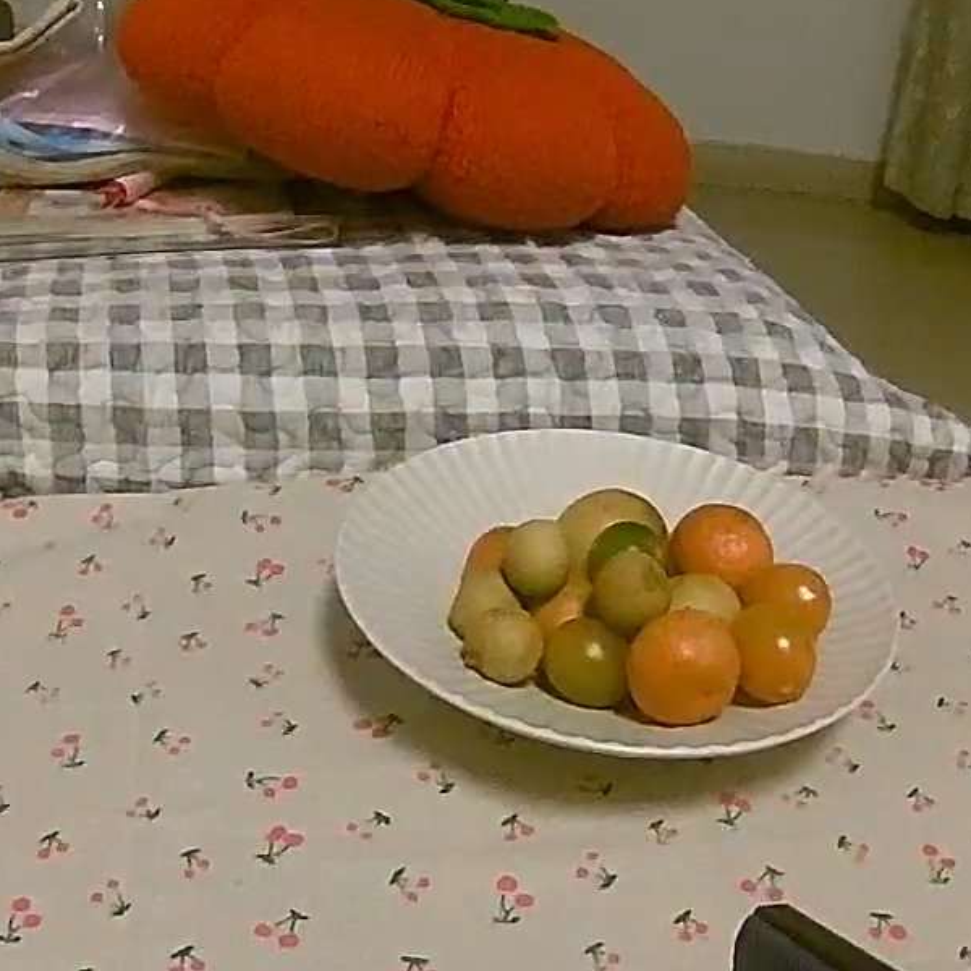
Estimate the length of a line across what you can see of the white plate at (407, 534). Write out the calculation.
Actual size ≈ 21.1 cm
Edges: (336, 545), (895, 642)
Size in the image = √((895 - 336)² + (642 - 545)²) = 567 px
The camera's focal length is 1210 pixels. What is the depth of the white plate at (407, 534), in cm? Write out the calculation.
Distance from the camera = focal length × actual size / size in the image = 1210 × 21.1 / 567 = 45.0 cm
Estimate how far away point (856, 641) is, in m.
0.417
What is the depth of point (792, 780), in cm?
41.2
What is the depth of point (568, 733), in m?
0.366
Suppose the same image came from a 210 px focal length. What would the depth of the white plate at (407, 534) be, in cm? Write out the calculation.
Distance from the camera = focal length × actual size / size in the image = 210 × 21.1 / 567 = 7.8 cm
